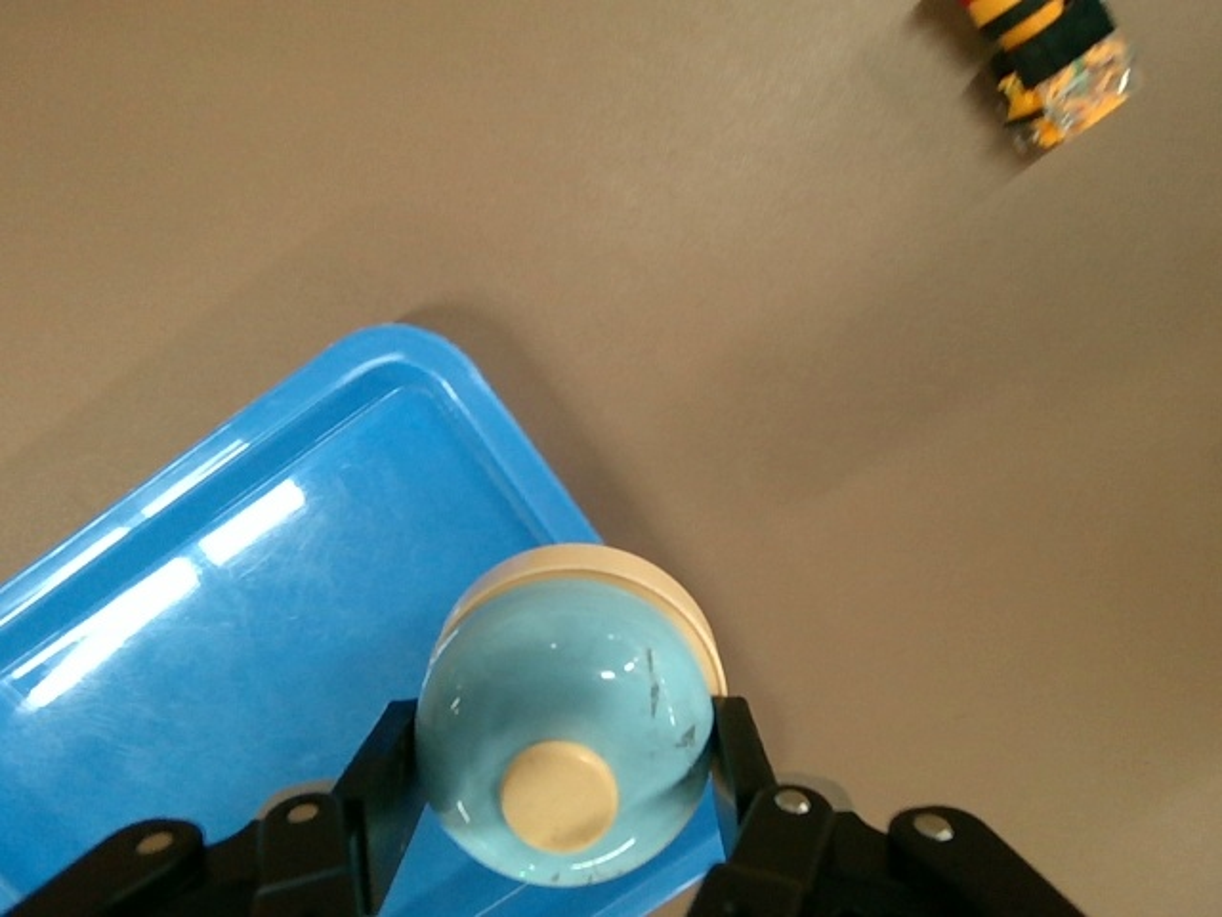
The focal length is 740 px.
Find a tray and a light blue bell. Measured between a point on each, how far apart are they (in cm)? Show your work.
Tray: pixel (231, 595), depth ≈ 31.1 cm
Light blue bell: pixel (568, 734), depth ≈ 12.6 cm
Difference in the image plane ≈ 15.4 cm
Depth difference = 31.1 − 12.6 = 18.5 cm
Distance = √(difference in the image plane² + depth difference²) = √(15.4² + 18.5²) = 24.1 cm
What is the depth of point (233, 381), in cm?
30.0
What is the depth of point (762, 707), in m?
0.337
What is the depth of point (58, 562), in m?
0.270
